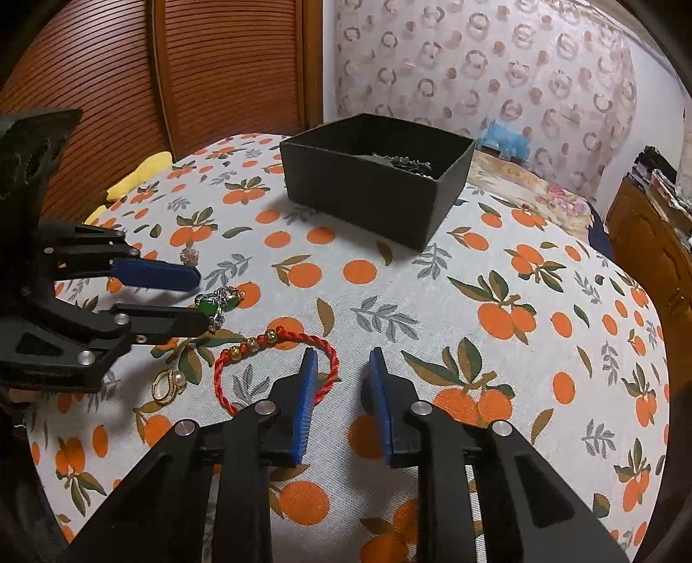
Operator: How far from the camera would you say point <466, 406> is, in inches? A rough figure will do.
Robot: It's roughly 4 in from the lens.
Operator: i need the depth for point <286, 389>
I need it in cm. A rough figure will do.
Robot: That's 9 cm.
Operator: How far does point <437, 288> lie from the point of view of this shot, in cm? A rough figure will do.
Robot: Somewhere near 16 cm.
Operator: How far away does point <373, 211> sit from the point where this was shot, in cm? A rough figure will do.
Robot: Roughly 18 cm.
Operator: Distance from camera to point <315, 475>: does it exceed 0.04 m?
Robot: Yes
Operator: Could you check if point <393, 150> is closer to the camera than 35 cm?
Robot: Yes
